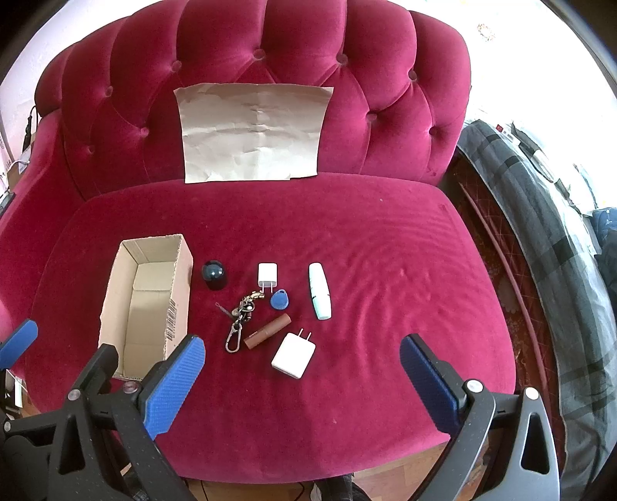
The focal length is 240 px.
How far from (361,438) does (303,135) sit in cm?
56.9

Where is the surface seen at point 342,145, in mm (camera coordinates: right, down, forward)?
(87, -282, 493)

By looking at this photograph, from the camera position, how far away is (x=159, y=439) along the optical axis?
218 mm

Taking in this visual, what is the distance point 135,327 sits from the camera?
0.293 metres

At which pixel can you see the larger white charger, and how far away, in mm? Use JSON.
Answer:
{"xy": [293, 355], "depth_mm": 290}

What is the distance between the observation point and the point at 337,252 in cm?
41.0

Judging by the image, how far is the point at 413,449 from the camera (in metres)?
0.252

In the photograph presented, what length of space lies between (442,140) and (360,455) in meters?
0.723

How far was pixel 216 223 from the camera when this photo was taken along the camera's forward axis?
0.417 m

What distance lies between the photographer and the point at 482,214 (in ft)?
2.032

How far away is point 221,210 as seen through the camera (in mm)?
434

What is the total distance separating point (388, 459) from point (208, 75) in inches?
29.47

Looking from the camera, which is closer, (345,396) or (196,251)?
(345,396)

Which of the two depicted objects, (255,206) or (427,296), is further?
(255,206)

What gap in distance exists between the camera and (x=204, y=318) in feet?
1.064

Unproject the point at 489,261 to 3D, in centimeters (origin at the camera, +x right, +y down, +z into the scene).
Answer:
(60.5, -2.1, 60.4)

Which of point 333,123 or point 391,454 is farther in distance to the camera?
point 333,123

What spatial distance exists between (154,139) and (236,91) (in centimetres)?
23.5
